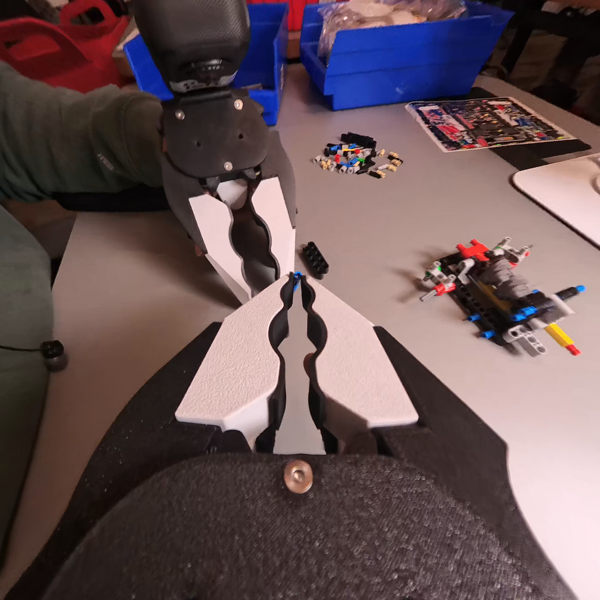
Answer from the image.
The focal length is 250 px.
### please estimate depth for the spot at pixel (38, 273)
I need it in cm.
23.5 centimetres.

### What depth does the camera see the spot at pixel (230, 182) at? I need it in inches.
7.8 inches.

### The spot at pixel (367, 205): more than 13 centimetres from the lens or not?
Yes.

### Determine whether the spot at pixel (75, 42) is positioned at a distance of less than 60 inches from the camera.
Yes.

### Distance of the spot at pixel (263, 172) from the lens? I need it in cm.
19.1 centimetres.

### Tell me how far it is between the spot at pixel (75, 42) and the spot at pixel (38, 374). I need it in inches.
33.0 inches.

